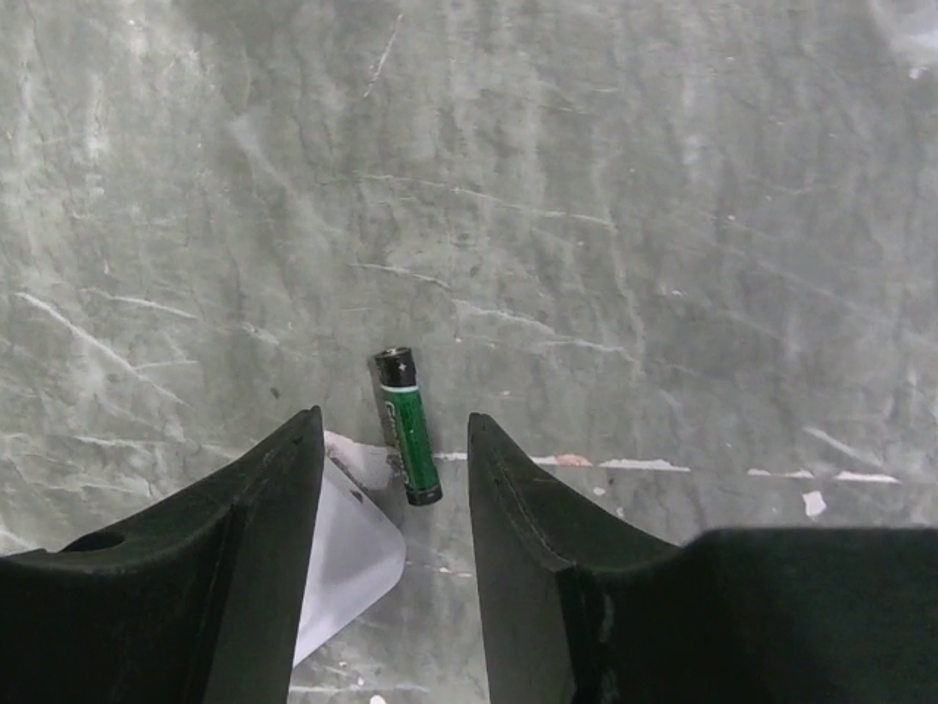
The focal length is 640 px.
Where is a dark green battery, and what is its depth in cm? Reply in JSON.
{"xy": [393, 360], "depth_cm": 16.7}
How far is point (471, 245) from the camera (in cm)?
16.6
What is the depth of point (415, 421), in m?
0.17
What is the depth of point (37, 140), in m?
0.17
